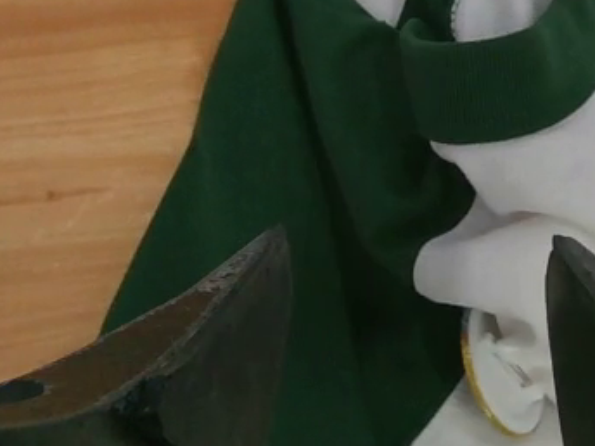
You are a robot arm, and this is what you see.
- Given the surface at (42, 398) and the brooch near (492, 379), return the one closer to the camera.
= surface at (42, 398)
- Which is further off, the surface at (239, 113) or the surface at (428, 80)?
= surface at (239, 113)
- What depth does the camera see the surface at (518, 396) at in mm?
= 219
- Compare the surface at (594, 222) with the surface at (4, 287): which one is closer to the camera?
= surface at (594, 222)
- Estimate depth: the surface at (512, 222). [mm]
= 211
